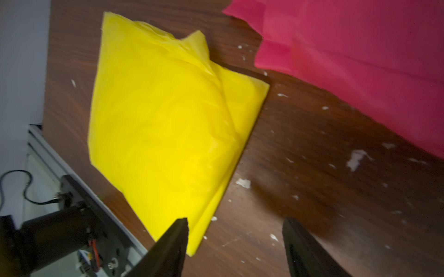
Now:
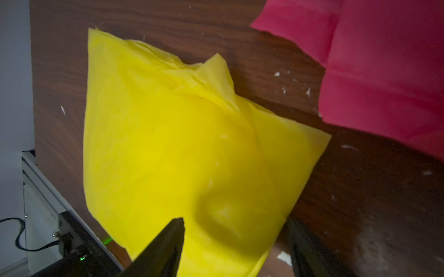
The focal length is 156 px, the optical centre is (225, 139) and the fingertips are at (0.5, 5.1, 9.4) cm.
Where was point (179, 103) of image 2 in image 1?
[170, 66]
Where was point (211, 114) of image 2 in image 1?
[192, 73]
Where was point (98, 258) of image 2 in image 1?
[95, 211]
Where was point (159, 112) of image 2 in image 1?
[155, 74]
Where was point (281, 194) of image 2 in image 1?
[237, 130]
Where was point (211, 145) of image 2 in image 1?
[192, 96]
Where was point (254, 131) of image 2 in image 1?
[221, 84]
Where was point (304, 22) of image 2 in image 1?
[255, 9]
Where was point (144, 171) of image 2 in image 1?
[140, 122]
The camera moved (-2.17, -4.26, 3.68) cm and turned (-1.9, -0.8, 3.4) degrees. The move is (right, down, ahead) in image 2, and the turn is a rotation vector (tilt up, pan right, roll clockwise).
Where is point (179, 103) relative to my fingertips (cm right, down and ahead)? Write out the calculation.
Same point in image 1: (170, 66)
Lens distortion: small, but non-square pixels can throw off triangulation
Depth ≈ 10.6 cm
Right of the camera = (x − centre x) × depth / focal length = (179 − 225) × 10.6 / 156 = -3.1 cm
Down from the camera = (y − centre y) × depth / focal length = (103 − 139) × 10.6 / 156 = -2.4 cm
Offset = (right, down, depth) − fingertips = (-3.1, -2.4, 10.6) − (0.5, 5.1, 9.4) = (-3.6, -7.5, 1.2) cm
Would closing now pinch that exact spot? no
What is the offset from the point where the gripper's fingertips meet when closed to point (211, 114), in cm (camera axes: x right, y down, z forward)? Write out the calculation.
Same point in image 1: (192, 73)
Lens distortion: small, but non-square pixels can throw off triangulation
Depth ≈ 10.1 cm
Right of the camera = (x − centre x) × depth / focal length = (211 − 225) × 10.1 / 156 = -0.9 cm
Down from the camera = (y − centre y) × depth / focal length = (114 − 139) × 10.1 / 156 = -1.6 cm
Offset = (right, down, depth) − fingertips = (-0.9, -1.6, 10.1) − (0.5, 5.1, 9.4) = (-1.4, -6.7, 0.7) cm
Would closing now pinch that exact spot? no
